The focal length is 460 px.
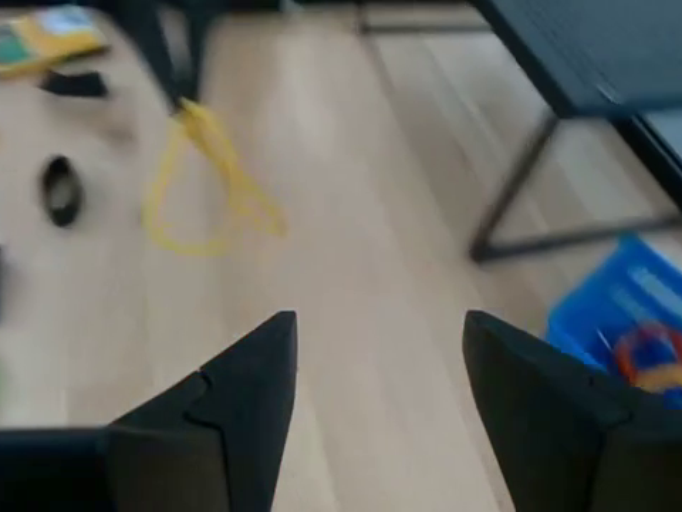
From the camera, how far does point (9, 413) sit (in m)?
0.265

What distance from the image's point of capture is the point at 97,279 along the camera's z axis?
0.317 meters

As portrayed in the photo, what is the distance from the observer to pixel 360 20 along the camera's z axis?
0.535 metres

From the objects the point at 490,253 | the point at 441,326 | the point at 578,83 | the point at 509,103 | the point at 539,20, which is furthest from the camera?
the point at 509,103

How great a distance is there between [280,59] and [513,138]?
25.1cm

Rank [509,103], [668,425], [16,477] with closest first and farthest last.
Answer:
1. [16,477]
2. [668,425]
3. [509,103]

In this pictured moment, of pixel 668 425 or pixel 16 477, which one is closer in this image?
pixel 16 477

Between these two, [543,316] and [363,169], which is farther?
[363,169]

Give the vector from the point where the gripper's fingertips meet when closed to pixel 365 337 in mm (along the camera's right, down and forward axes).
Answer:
(6, 38, 211)

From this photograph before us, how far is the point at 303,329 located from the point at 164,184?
16.6 cm

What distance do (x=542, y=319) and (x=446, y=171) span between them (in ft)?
0.508

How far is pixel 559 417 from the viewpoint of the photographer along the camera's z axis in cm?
6.9

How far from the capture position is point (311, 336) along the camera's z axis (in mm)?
316

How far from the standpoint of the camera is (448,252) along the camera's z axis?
37.0 centimetres

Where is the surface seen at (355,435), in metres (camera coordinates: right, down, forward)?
(0.009, 0.110, 0.284)

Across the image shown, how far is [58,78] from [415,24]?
1.262ft

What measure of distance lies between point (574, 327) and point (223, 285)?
0.851 ft

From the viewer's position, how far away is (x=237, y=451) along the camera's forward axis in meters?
0.063

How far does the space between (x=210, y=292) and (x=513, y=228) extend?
253mm

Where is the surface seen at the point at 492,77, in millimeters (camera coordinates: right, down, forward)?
(168, -198, 510)

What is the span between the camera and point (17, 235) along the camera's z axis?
1.075 feet

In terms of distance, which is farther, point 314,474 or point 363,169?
point 363,169

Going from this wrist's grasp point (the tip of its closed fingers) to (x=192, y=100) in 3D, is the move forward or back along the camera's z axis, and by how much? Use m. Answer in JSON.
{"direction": "forward", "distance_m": 0.054}

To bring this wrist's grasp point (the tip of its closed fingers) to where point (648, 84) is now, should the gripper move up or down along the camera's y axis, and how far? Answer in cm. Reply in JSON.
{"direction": "up", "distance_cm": 11.6}

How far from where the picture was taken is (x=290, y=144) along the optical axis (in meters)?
0.412

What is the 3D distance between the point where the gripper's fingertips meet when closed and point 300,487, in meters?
0.195

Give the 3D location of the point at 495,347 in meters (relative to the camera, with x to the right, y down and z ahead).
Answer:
(0.030, 0.018, 0.090)
